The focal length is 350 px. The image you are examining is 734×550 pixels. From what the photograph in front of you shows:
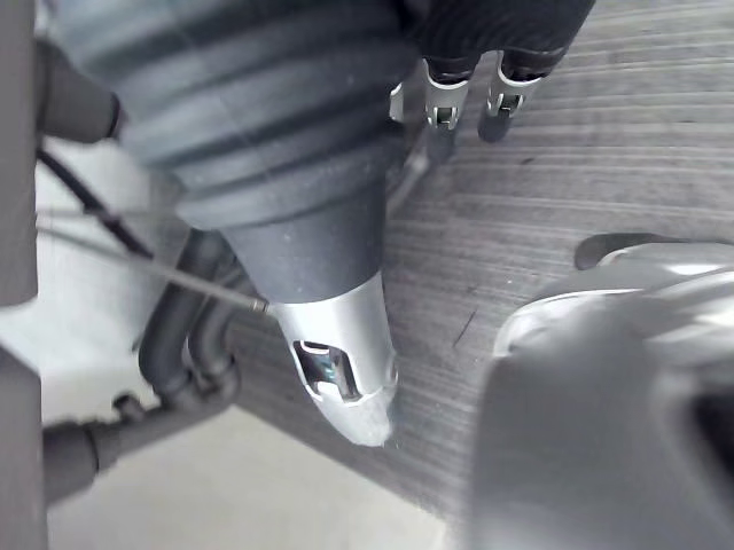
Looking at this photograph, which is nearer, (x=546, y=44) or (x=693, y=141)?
(x=546, y=44)

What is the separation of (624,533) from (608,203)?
0.60 m

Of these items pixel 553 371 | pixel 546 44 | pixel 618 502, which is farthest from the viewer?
pixel 553 371

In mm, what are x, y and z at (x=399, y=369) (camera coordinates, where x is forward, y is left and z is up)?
(733, -88, -173)

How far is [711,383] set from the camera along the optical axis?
0.16 meters

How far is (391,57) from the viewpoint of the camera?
43mm

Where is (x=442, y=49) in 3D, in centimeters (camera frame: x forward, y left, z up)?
(8.0, -1.9, 5.5)

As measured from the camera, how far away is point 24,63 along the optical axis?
96 mm

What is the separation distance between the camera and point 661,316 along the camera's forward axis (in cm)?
20.0

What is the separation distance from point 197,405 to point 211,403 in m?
0.02

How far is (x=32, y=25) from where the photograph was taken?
9.8 cm

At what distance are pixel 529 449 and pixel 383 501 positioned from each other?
0.69 meters

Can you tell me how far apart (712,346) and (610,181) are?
49.8 centimetres

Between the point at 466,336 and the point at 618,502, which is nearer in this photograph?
the point at 618,502

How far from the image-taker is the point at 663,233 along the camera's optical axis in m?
0.53

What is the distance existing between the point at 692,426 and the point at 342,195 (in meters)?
0.18

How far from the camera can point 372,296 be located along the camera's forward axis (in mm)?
64

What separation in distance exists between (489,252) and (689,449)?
1.819 feet

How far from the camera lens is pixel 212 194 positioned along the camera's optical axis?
0.05m

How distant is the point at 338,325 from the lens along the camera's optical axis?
63 mm

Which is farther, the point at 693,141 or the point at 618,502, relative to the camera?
the point at 693,141

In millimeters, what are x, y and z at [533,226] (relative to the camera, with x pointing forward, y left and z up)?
(620, -314, 110)

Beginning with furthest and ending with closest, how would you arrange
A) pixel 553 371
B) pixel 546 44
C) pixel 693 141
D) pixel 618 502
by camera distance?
pixel 693 141, pixel 553 371, pixel 618 502, pixel 546 44
